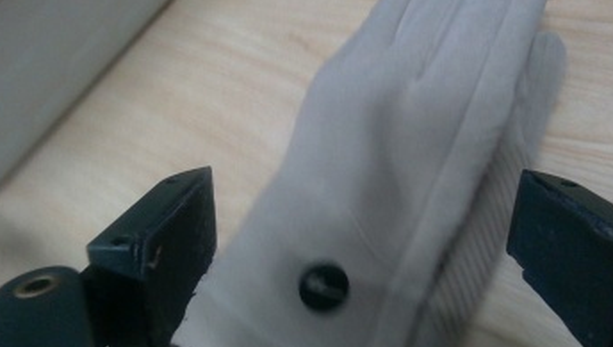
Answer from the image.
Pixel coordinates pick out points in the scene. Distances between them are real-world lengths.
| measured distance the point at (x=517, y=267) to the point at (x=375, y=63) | 106 millimetres |
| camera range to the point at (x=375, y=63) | 180 millimetres |
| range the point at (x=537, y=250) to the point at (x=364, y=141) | 87 millimetres |
